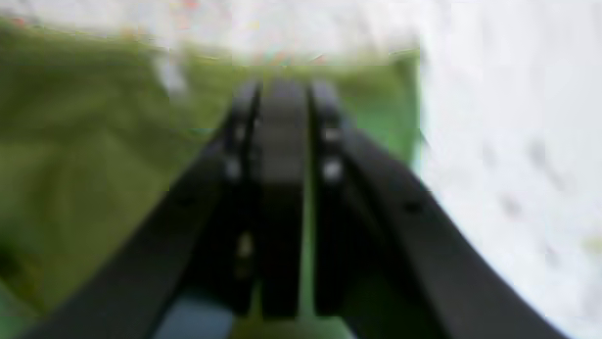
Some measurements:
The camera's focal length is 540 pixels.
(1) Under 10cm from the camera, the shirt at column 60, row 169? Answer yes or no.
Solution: no
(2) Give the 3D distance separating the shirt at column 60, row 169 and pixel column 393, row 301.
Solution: 19.2cm
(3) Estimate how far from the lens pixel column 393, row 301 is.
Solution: 7.7cm
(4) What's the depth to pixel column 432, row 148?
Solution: 23.9cm
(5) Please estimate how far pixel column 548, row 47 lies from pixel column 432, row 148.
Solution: 6.5cm
